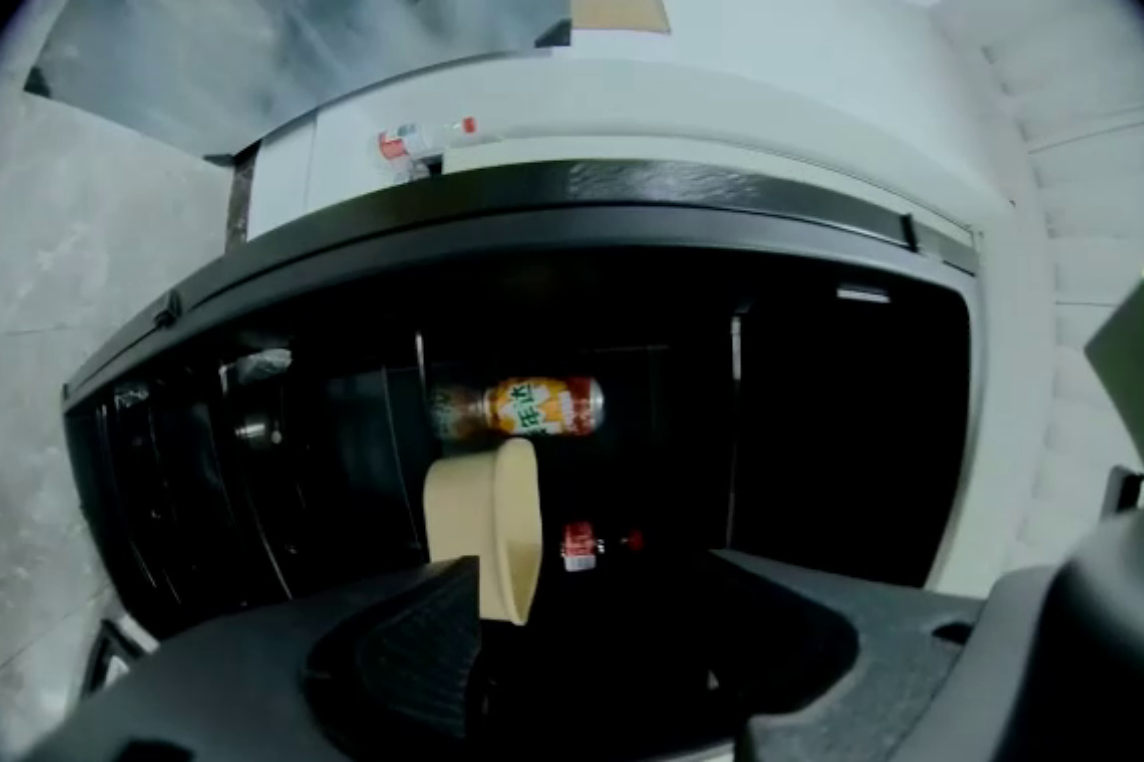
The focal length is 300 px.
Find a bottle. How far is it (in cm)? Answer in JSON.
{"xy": [524, 406], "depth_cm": 30.5}
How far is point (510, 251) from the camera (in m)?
0.096
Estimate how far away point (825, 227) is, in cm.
9.7
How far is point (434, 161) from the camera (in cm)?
59.1
